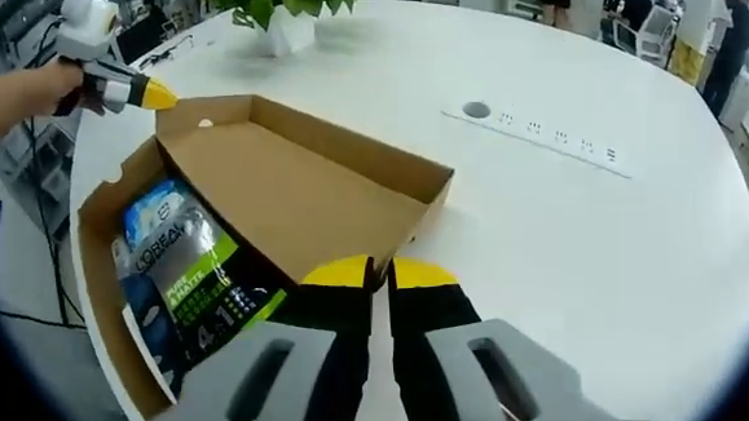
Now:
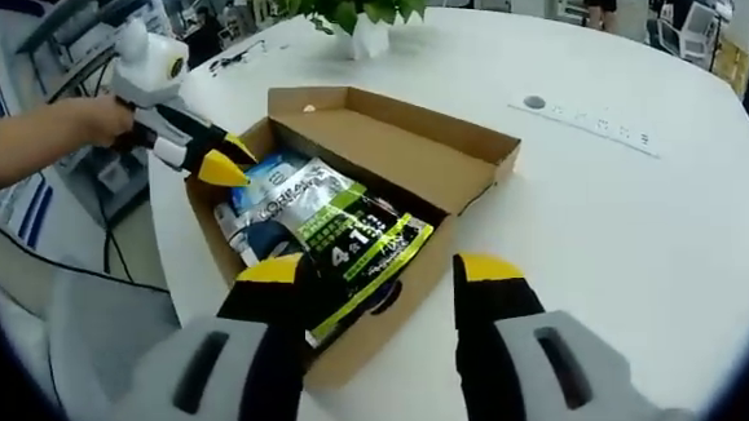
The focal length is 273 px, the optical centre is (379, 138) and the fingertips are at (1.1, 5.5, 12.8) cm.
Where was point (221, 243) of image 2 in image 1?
[108, 293]
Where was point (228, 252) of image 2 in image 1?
[110, 307]
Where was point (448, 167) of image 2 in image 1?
[365, 207]
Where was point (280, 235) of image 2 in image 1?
[152, 296]
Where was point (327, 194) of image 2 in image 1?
[197, 248]
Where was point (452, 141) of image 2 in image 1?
[372, 171]
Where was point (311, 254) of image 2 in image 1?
[178, 328]
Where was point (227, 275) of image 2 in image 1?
[106, 339]
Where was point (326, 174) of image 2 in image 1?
[199, 220]
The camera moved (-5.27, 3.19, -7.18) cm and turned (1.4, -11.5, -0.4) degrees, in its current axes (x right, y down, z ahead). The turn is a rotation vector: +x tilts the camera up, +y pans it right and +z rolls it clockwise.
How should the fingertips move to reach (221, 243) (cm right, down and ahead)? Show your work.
Match in image 1: (108, 293)
Lens distortion: too large to triangulate
Estimated depth ≈ 24.6 cm
Right of the camera ≈ -17.2 cm
Down from the camera ≈ 11.5 cm
From the fingertips = (right, down, depth) - fingertips = (-17.2, 11.5, 24.6) - (1.1, 5.5, 12.8) = (-18.3, 6.0, 11.8) cm
Would closing now pinch that exact spot? no
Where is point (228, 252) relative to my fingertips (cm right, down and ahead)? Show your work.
Match in image 1: (110, 307)
Lens distortion: too large to triangulate
Estimated depth ≈ 23.8 cm
Right of the camera ≈ -15.9 cm
Down from the camera ≈ 12.1 cm
From the fingertips = (right, down, depth) - fingertips = (-15.9, 12.1, 23.8) - (1.1, 5.5, 12.8) = (-17.0, 6.6, 11.0) cm
Would closing now pinch that exact spot? no
